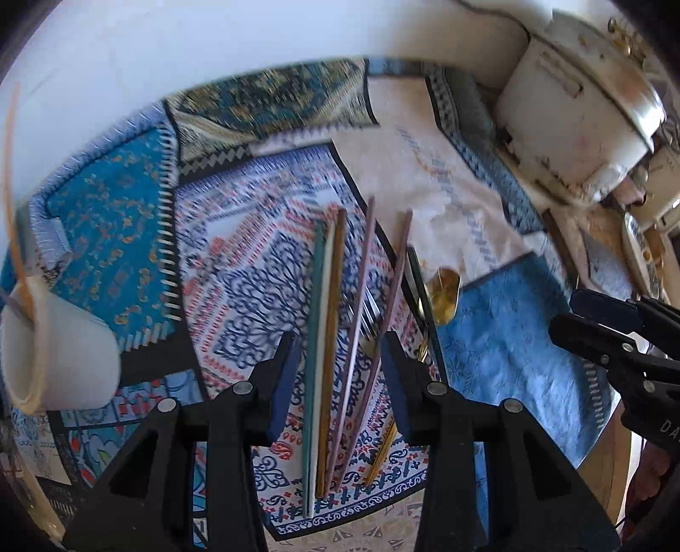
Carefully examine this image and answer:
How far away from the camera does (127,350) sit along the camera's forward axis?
0.15 m

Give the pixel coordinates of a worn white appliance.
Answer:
[579,119]

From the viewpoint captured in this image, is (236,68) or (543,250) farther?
(543,250)

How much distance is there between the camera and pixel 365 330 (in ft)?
0.61

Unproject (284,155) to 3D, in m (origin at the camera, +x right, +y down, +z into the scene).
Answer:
(-0.057, -0.119, 0.241)

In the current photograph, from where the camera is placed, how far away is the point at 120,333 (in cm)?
15.5

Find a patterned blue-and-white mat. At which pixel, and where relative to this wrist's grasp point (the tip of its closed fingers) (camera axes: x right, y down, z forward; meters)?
[255, 288], offset (-0.063, -0.023, 0.058)

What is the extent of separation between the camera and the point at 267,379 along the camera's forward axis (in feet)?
0.27

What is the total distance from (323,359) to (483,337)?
0.14 meters

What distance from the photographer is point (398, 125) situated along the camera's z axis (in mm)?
288

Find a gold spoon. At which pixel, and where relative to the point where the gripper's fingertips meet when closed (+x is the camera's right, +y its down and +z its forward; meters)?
(444, 294), offset (0.082, -0.018, 0.064)

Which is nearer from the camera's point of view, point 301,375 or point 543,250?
point 301,375

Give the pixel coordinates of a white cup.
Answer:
(55, 352)

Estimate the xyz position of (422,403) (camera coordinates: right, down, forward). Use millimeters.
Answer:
(25, 40, 71)

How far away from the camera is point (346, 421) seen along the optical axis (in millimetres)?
160

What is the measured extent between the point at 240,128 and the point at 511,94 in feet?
1.27

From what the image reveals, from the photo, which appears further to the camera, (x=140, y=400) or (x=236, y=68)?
(x=236, y=68)

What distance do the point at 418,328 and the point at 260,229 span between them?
148 millimetres

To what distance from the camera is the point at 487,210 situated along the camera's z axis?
0.809ft

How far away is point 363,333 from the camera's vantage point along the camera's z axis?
185 millimetres

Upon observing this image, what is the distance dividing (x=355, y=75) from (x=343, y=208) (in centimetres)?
19.0

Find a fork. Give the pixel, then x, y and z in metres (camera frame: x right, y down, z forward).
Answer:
[369,345], at (0.021, 0.052, 0.182)
